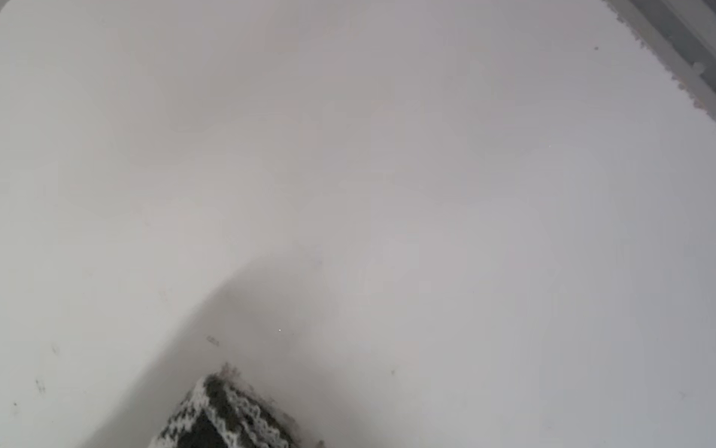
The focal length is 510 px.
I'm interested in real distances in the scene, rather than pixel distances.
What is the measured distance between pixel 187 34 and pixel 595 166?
0.183m

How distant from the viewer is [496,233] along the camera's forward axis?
217 mm

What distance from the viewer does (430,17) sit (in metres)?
0.234

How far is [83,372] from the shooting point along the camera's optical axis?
0.215m

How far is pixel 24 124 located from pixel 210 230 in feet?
0.385

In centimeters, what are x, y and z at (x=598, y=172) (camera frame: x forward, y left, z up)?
(21.9, -8.8, 1.7)

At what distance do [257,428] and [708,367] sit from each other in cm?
16.2

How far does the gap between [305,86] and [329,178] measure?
0.133 ft

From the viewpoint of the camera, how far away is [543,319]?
0.690ft

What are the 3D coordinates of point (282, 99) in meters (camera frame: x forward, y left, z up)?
(0.232, 0.036, 0.051)

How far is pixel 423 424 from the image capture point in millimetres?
205

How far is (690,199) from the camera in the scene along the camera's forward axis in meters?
0.216

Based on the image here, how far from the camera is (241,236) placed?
0.728 ft

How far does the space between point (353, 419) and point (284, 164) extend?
0.348 feet

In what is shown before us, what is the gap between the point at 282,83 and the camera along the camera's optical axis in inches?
9.16

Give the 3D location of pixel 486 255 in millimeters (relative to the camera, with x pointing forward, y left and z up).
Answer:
(216, -48, -13)

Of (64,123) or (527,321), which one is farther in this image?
(64,123)

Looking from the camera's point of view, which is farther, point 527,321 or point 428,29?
point 428,29

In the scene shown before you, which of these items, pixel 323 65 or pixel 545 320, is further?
pixel 323 65

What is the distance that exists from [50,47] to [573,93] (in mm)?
243

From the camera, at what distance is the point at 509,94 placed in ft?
0.743
